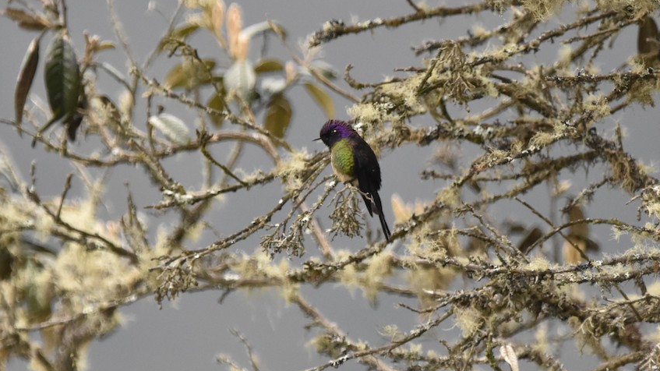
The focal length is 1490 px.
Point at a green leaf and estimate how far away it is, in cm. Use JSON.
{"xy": [61, 79], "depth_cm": 119.3}
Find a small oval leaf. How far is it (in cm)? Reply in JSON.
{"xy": [25, 79], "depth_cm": 119.8}
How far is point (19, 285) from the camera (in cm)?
140.6
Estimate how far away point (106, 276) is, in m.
1.42
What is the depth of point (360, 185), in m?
0.95
